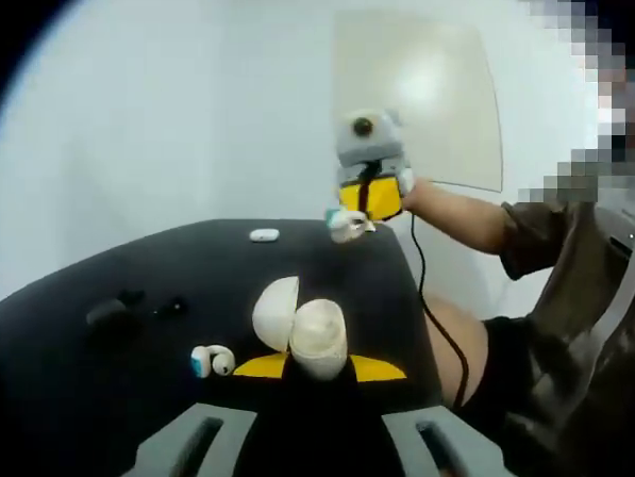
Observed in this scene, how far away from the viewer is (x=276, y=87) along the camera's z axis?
25.55 inches

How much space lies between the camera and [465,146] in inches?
22.80

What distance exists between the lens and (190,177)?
0.71m

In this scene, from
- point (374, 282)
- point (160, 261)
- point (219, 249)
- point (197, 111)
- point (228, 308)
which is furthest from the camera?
point (197, 111)

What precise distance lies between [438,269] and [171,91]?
3.563 feet

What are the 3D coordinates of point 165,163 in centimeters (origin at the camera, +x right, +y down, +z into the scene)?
(-49.3, -25.1, 58.2)

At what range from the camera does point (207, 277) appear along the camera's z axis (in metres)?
0.25

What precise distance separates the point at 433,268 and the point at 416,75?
0.66 meters

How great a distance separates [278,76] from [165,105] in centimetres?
39.7

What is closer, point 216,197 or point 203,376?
point 203,376

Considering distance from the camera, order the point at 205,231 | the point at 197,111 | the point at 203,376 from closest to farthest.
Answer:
the point at 203,376, the point at 205,231, the point at 197,111

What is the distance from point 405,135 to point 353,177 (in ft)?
1.73

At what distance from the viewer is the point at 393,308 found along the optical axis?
179 millimetres

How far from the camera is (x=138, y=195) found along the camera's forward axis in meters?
0.50

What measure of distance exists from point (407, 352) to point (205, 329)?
0.15 metres

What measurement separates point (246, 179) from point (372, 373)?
0.78m

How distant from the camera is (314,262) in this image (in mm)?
302

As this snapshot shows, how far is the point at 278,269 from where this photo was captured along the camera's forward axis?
0.28 m

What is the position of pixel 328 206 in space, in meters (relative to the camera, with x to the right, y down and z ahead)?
(0.034, -0.105, 0.725)

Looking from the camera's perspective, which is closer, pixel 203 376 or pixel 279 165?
pixel 203 376

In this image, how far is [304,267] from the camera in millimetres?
285

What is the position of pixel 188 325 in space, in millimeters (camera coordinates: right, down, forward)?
(-105, 68, 151)

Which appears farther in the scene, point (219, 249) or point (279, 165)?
point (279, 165)
